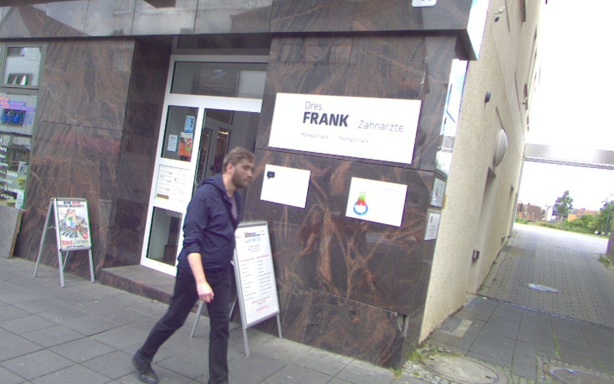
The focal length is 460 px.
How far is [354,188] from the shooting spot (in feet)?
14.1

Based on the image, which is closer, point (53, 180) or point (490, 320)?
point (53, 180)

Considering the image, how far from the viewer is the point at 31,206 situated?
6355mm

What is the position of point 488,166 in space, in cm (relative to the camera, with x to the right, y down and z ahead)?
(281, -38, 755)

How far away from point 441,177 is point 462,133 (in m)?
0.82

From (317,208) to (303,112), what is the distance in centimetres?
92

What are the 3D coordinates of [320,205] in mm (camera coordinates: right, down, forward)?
(119, 126, 4441)

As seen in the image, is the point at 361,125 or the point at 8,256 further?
the point at 8,256

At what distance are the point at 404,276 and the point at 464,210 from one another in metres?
2.23

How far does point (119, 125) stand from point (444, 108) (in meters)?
3.88

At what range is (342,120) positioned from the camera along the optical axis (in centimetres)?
441

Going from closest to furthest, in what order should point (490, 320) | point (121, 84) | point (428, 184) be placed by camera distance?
1. point (428, 184)
2. point (121, 84)
3. point (490, 320)

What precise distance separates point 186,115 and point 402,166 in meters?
3.68

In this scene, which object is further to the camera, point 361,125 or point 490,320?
point 490,320

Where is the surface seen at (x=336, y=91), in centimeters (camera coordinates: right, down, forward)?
(28, -91, 445)

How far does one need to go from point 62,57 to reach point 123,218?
2413 millimetres

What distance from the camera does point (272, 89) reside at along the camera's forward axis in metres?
4.70

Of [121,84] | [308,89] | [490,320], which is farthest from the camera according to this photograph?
[490,320]

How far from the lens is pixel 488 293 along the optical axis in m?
9.57

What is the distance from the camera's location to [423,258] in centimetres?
407

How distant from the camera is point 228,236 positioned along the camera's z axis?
3087 millimetres

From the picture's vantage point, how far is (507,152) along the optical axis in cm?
831

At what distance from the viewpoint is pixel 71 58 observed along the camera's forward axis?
6.13 m
